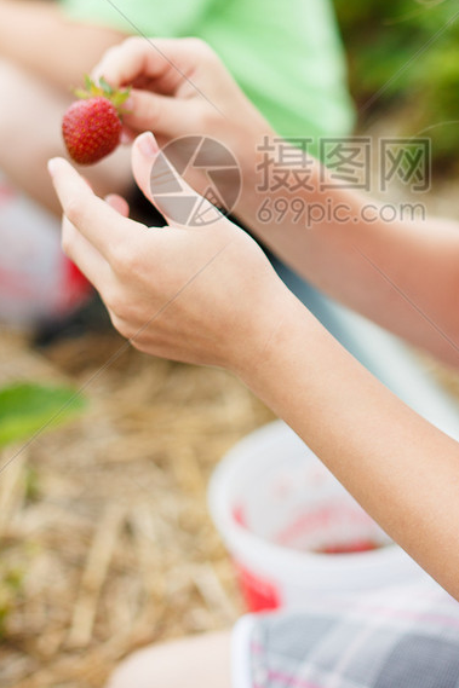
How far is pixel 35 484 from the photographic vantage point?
161 centimetres

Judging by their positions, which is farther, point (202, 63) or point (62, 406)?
point (62, 406)

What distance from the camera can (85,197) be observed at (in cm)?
68

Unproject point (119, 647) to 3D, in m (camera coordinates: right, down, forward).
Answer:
(-0.12, 0.34, 1.35)

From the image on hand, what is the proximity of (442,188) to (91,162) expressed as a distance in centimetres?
139

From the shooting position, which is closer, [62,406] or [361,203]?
[361,203]

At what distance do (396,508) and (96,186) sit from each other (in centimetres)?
29

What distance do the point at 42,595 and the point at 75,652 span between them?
0.11 m

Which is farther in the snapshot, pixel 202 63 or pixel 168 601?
pixel 168 601

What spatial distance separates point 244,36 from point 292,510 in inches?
22.3

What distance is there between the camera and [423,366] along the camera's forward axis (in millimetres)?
1802

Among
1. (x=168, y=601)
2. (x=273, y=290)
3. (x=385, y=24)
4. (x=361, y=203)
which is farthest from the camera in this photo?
(x=385, y=24)

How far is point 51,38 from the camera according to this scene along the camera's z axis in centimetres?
120

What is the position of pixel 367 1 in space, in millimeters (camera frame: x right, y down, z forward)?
(331, -823, 2581)

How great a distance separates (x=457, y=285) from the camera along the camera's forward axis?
0.96 m

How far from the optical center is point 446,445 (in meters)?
0.67

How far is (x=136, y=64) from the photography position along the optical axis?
0.69 meters

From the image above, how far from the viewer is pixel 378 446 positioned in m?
0.66

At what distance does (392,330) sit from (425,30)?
1.57m

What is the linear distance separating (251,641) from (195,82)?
0.48 m

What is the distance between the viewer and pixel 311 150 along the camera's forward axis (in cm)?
77

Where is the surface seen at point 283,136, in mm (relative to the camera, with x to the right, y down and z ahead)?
(38, -147, 775)

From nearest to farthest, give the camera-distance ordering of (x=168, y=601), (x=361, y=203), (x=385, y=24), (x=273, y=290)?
(x=273, y=290), (x=361, y=203), (x=168, y=601), (x=385, y=24)
